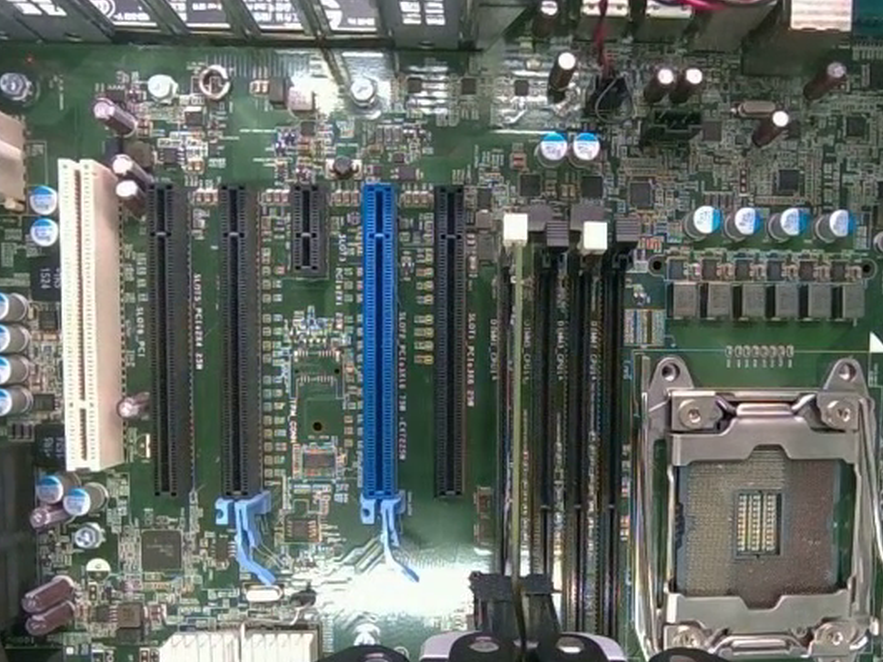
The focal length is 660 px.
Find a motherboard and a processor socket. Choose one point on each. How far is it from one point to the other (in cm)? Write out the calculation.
Motherboard: at (360, 333), depth ≈ 19.8 cm
Processor socket: at (759, 541), depth ≈ 20.4 cm
Gap across the image ≈ 13.9 cm
Depth gap = 20.4 - 19.8 = 0.6 cm
Distance = √(gap across the image² + depth gap²) = √(13.9² + 0.6²) = 13.9 cm
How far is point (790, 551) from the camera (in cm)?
20.5
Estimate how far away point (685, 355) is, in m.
0.203
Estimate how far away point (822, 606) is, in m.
0.204
